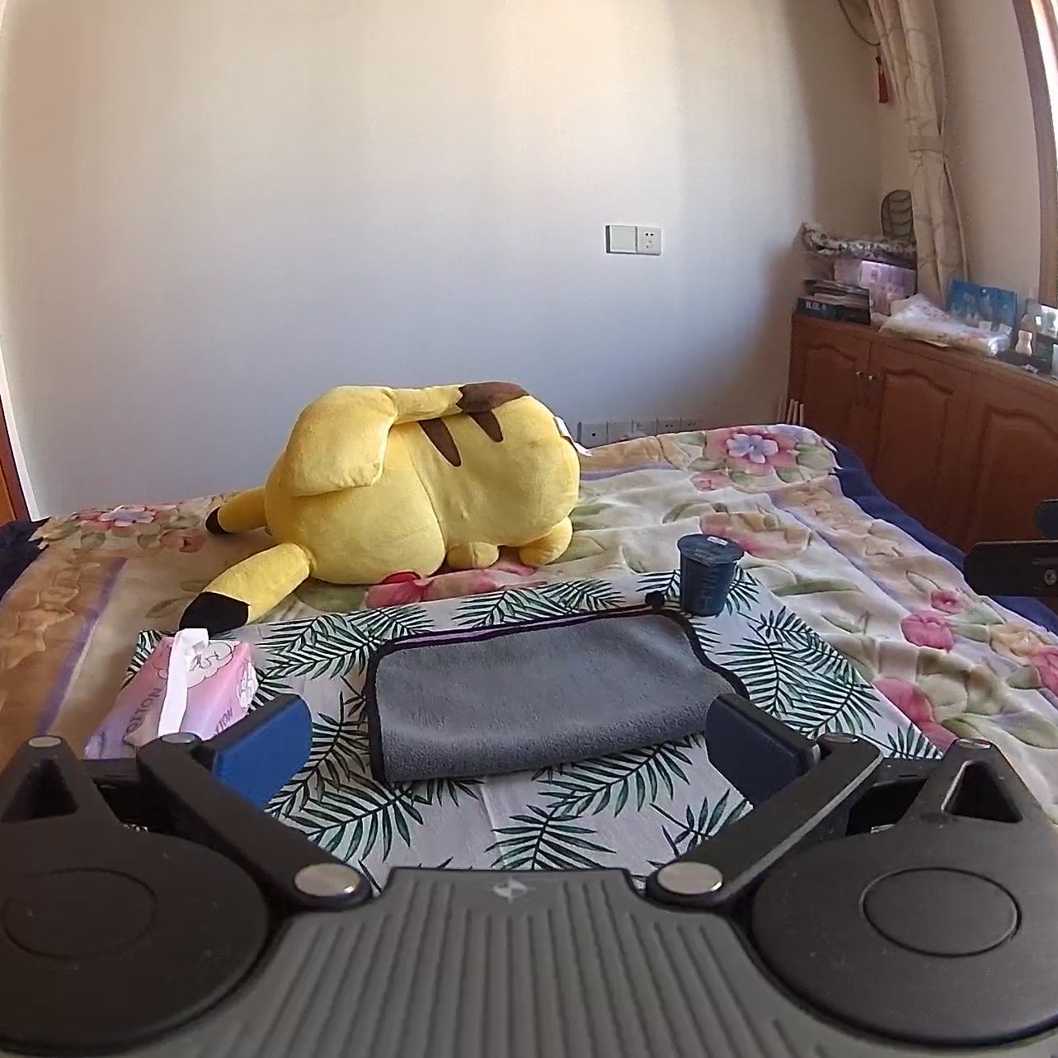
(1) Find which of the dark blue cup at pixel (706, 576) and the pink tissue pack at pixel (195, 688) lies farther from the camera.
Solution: dark blue cup
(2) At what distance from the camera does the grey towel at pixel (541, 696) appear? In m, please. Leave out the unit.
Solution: 0.469
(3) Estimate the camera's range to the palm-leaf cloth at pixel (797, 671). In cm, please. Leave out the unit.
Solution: 50.1
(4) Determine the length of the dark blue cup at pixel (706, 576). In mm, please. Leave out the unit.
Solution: 79
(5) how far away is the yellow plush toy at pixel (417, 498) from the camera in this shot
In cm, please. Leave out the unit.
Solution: 67.2
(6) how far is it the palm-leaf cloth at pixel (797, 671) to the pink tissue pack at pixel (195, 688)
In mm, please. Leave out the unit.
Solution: 497
